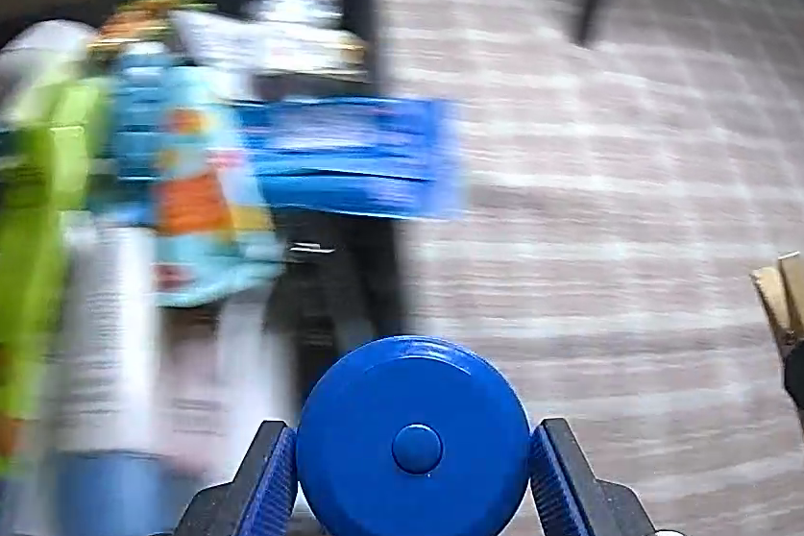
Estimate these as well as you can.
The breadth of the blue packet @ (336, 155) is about 8 cm.
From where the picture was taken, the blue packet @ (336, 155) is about 23 cm away.
